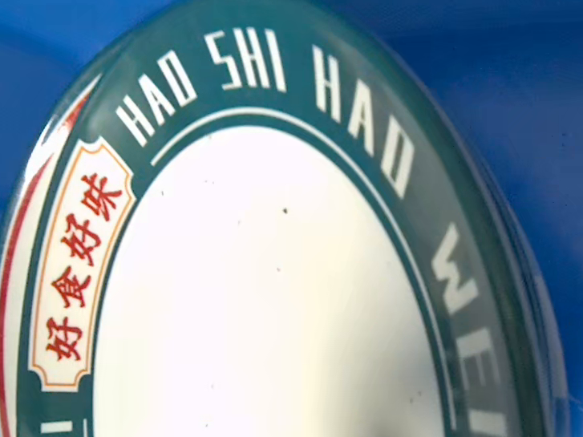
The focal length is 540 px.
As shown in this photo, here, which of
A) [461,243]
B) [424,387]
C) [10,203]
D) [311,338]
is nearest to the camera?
[461,243]

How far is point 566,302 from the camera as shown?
135 mm

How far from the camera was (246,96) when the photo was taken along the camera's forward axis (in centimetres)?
13.3

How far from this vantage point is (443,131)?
0.083 metres

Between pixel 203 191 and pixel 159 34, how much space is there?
0.038m

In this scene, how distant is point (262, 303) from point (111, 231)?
6.3 cm

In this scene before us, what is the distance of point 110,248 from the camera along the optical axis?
180 mm

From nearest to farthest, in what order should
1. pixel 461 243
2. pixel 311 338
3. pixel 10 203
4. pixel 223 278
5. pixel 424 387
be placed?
pixel 461 243 < pixel 424 387 < pixel 311 338 < pixel 223 278 < pixel 10 203

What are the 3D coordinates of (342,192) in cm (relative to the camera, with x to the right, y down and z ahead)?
(1.1, -0.5, 11.5)

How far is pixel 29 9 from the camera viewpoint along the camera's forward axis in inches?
7.87

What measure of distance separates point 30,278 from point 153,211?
6.0cm

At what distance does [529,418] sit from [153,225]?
0.423 ft

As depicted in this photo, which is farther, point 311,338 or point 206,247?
point 206,247

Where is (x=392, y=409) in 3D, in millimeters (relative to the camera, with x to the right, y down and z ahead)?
(22, 39, 110)

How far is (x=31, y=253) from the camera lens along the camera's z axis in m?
0.195

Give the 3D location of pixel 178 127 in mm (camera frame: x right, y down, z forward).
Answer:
(-28, -21, 154)

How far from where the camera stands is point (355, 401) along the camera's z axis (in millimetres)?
118

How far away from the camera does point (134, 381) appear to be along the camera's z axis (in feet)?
0.586

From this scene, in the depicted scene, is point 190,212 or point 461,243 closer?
point 461,243

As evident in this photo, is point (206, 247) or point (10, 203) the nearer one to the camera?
point (206, 247)

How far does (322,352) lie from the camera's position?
0.126m

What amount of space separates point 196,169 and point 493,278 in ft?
0.328
